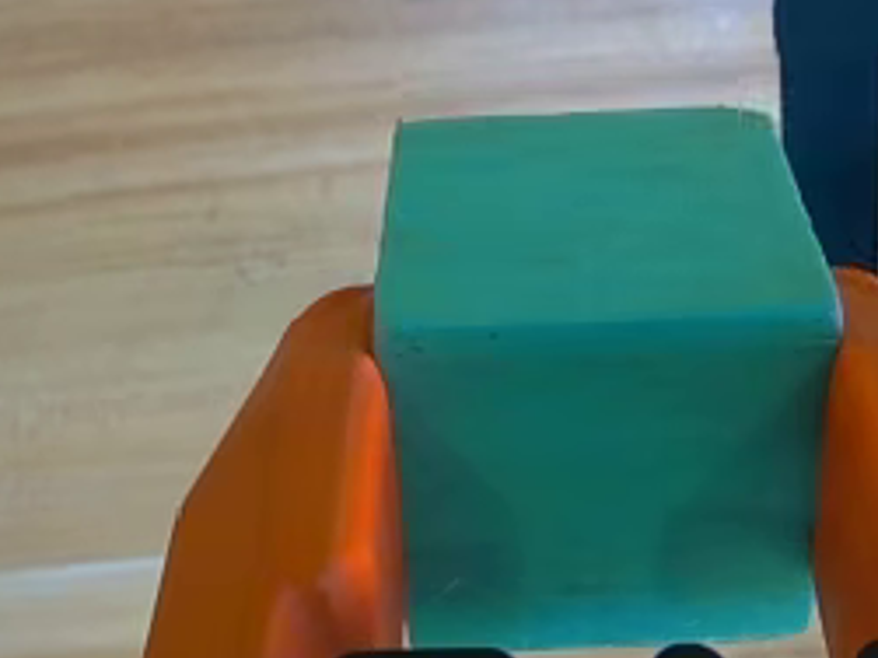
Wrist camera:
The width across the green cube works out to four centimetres.
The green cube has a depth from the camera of twelve centimetres.
